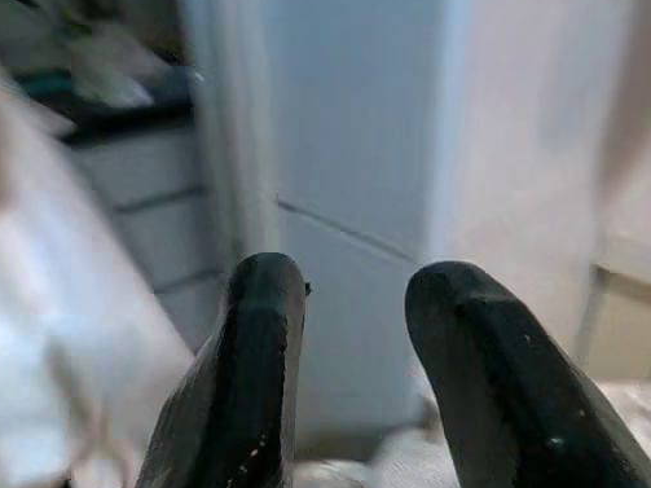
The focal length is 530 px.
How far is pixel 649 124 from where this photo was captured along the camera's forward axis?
40.9cm

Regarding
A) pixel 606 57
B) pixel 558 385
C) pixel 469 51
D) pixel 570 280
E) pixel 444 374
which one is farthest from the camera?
pixel 570 280

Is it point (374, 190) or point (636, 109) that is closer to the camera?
point (374, 190)

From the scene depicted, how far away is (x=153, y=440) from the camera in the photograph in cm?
6.3

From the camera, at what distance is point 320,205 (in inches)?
12.13

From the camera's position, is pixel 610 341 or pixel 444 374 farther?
pixel 610 341

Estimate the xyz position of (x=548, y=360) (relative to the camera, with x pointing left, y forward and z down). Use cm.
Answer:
(-2.8, 6.5, 1.4)

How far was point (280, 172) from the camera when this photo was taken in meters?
0.326

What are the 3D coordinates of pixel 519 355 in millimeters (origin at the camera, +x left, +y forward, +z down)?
(-24, 66, 14)

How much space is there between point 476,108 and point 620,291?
0.263m

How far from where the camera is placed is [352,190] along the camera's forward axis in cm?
28.3

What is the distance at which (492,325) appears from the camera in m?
0.072

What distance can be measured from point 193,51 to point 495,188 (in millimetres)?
199

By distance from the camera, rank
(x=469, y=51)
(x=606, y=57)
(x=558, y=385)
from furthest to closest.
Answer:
(x=606, y=57)
(x=469, y=51)
(x=558, y=385)

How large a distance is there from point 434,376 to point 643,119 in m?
0.398

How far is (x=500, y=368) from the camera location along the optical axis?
0.214ft

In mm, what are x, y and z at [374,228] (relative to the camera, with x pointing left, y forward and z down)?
(-25, 280, -8)

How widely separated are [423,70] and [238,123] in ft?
0.452

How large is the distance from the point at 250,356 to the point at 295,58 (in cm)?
24.6

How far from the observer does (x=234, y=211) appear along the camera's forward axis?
1.165 feet

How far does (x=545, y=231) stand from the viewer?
354 mm

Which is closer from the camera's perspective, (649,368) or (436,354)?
(436,354)

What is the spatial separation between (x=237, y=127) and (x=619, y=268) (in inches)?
12.34
